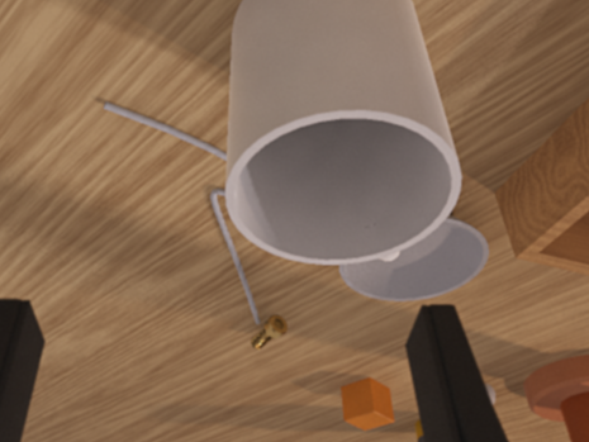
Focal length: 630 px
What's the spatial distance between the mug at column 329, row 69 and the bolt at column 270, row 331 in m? 0.27 metres
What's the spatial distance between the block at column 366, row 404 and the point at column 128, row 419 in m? 0.23 metres
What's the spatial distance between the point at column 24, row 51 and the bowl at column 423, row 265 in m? 0.26 metres
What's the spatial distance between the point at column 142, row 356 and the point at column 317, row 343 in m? 0.14 metres
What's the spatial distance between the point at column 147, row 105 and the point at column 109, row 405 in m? 0.36 metres
